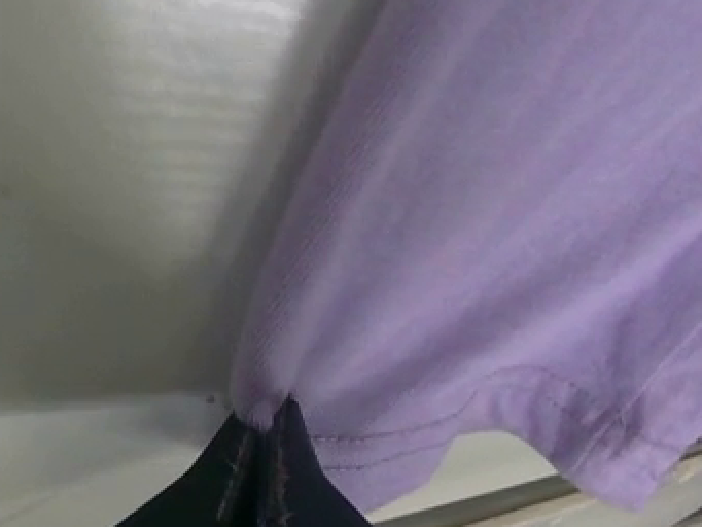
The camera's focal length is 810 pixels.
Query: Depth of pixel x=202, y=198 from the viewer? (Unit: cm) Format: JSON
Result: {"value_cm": 11}
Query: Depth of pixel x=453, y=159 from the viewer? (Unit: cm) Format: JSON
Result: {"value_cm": 12}
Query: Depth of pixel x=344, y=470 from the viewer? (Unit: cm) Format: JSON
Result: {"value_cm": 18}
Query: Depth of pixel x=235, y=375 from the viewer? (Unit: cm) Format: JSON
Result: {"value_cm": 14}
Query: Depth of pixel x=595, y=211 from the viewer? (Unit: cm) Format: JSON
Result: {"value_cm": 15}
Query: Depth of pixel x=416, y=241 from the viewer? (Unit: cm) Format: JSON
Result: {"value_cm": 13}
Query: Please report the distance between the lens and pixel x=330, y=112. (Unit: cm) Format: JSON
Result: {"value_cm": 10}
